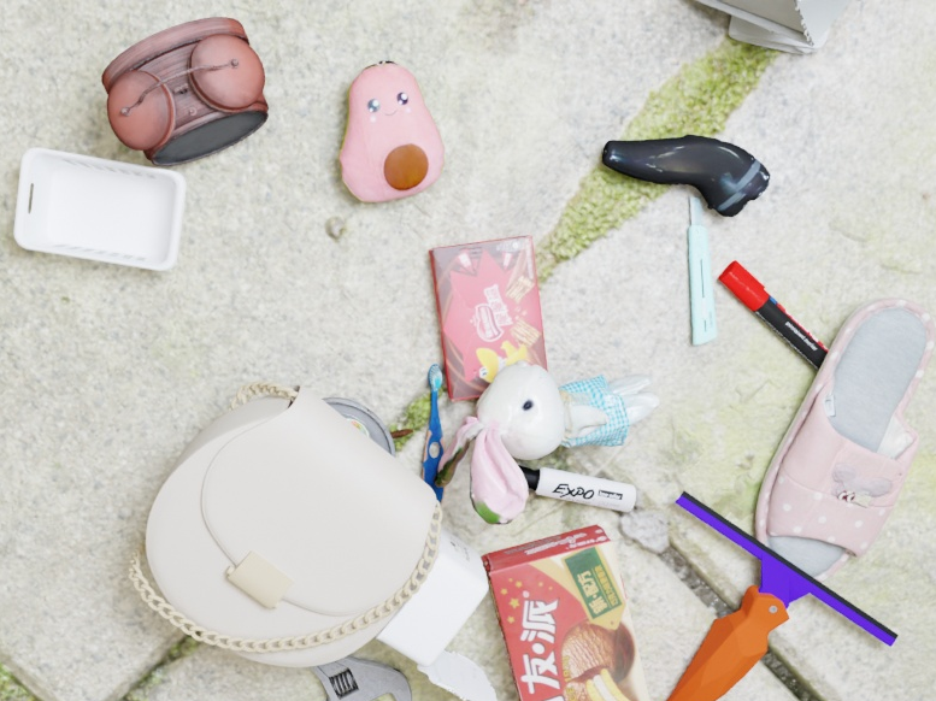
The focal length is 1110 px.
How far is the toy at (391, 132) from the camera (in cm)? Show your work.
Opposite edges: (391, 61), (391, 201)
Actual size parallel to the image plane ≈ 11.5 cm
Size in pixels = 201 − 61 = 140 px
Distance = focal length × actual size / size in pixels = 1110 × 11.5 / 140 = 91.2 cm
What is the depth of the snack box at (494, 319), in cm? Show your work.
Opposite edges: (457, 245), (475, 399)
Actual size parallel to the image plane ≈ 13.5 cm
Size in pixels = √((475 − 457)² + (399 − 245)²) = 155 px
Distance = focal length × actual size / size in pixels = 1110 × 13.5 / 155 = 96.7 cm
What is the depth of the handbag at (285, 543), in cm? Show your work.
Opposite edges: (356, 428), (192, 638)
Actual size parallel to the image plane ≈ 21.8 cm
Size in pixels = √((356 − 192)² + (638 − 428)²) = 266 px
Distance = focal length × actual size / size in pixels = 1110 × 21.8 / 266 = 91.0 cm
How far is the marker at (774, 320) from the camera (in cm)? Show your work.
Opposite edges: (724, 268), (824, 360)
Actual size parallel to the image plane ≈ 12.0 cm
Size in pixels = √((824 − 724)² + (360 − 268)²) = 136 px
Distance = focal length × actual size / size in pixels = 1110 × 12.0 / 136 = 97.9 cm
